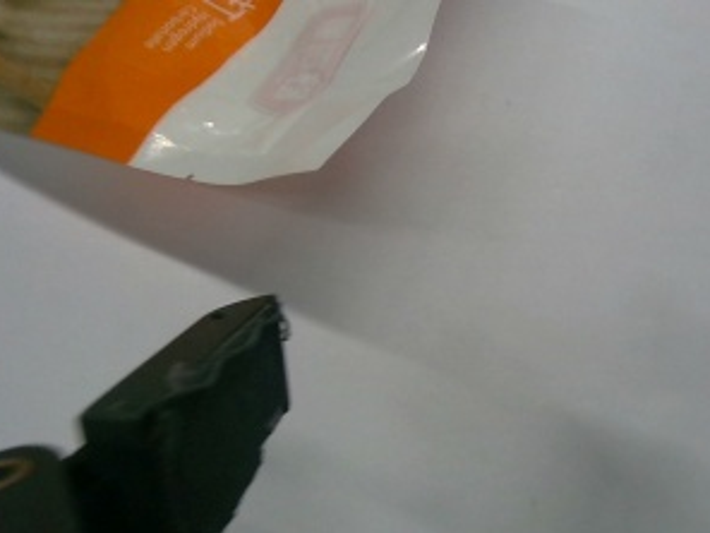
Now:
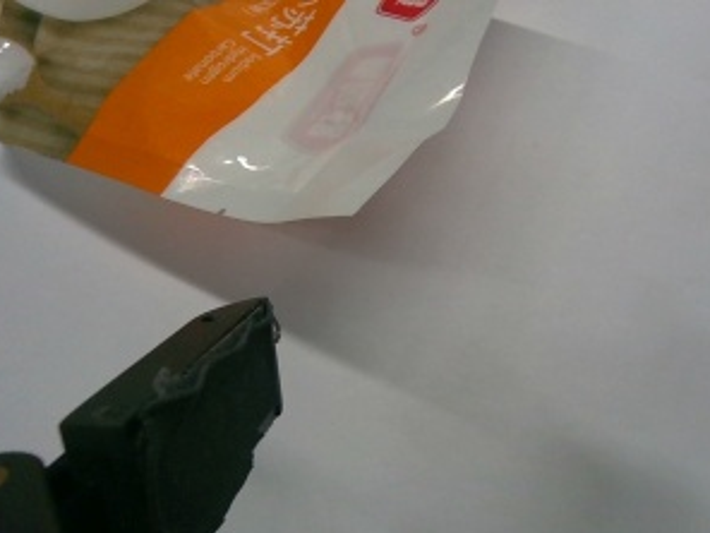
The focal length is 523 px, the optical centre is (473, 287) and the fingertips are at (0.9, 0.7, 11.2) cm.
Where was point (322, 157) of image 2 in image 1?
[289, 118]
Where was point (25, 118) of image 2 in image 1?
out of view
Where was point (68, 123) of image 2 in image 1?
[29, 97]
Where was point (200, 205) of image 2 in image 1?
[167, 171]
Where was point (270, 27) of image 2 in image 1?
out of view
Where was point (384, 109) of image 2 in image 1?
[350, 68]
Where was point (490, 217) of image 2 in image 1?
[464, 176]
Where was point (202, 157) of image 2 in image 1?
[167, 124]
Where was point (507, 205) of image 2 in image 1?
[480, 164]
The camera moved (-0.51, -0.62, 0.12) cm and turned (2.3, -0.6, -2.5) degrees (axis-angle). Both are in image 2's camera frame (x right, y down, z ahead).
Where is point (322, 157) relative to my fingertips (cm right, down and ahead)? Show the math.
Same point in image 1: (289, 118)
Lens distortion: small
Corrected for the turn = (289, 118) rotated by (-2.3, 0.6, 2.5) degrees = (304, 134)
Disparity in y = 134 - 157 = -23 px
Pixels from centre = 134 - 287 = -153 px
Depth = (focal length * move down - pixels from centre * move ahead) / disparity = (523 * (-0.62) - (-153) * 0.12) / (-23) = (-324.26 - (-18.36)) / (-23) = -305.9 / (-23) = 13.3 cm
Right of the camera = (x - centre x) * depth / focal length = (322 - 473) * 13.3 / 523 = -3.8 cm
Down from the camera = (y - centre y) * depth / focal length = (157 - 287) * 13.3 / 523 = -3.3 cm
From the fingertips = (right, down, depth) - fingertips = (-3.8, -3.3, 13.3) - (0.9, 0.7, 11.2) = (-4.7, -4.0, 2.1) cm
Between the fingers? no
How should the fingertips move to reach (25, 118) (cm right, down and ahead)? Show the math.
Same point in image 1: out of view, so can't triangulate
Depth ≈ 15.2 cm
Right of the camera ≈ -13.2 cm
Down from the camera ≈ -4.9 cm
From the fingertips = (right, down, depth) - fingertips = (-13.2, -4.9, 15.2) - (0.9, 0.7, 11.2) = (-14.1, -5.6, 4.0) cm
Between the fingers? no
